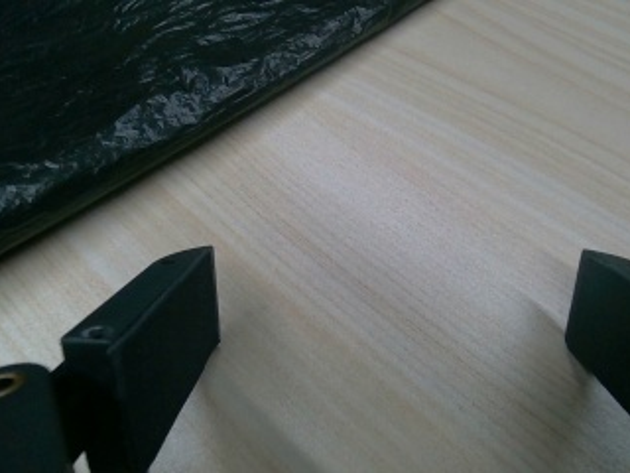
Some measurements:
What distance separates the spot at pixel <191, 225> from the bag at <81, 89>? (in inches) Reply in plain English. Close to 2.6 in.
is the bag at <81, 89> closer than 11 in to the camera yes
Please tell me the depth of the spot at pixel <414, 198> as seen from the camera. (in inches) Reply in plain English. Its depth is about 5.4 in.
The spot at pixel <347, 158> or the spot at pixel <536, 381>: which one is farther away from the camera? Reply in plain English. The spot at pixel <347, 158>, it's more distant.
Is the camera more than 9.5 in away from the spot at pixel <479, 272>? no
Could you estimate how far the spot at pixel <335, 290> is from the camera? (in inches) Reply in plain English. Close to 5.0 in.
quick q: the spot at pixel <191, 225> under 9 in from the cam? yes
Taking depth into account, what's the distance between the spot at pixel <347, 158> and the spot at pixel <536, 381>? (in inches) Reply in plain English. Close to 3.5 in.
